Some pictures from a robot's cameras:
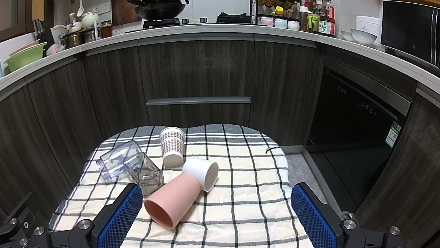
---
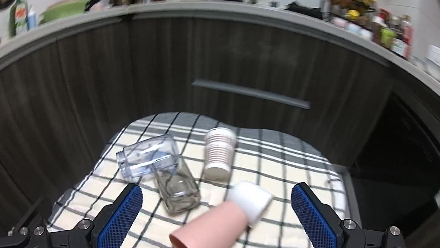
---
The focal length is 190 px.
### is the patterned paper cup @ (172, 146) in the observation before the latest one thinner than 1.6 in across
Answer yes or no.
no

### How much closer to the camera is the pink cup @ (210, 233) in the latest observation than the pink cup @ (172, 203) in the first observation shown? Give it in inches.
3.2

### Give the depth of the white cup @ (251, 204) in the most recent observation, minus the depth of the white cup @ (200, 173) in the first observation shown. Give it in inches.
-4.3

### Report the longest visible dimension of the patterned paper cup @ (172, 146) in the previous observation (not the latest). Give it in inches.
4.4

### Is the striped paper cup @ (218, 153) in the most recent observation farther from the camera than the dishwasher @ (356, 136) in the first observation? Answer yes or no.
no

